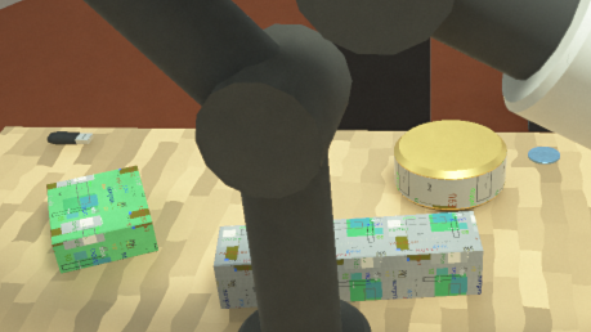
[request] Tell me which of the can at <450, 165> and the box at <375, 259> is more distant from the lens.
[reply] the can
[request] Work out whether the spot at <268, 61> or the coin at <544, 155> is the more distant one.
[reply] the coin at <544, 155>
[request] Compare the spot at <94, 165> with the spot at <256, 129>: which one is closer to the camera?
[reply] the spot at <256, 129>
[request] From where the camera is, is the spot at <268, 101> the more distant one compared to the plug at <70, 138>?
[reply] nope
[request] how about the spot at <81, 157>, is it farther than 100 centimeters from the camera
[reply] nope
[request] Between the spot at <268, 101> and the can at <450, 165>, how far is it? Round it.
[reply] 28 centimeters
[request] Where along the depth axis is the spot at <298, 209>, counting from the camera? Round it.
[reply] 42 centimeters
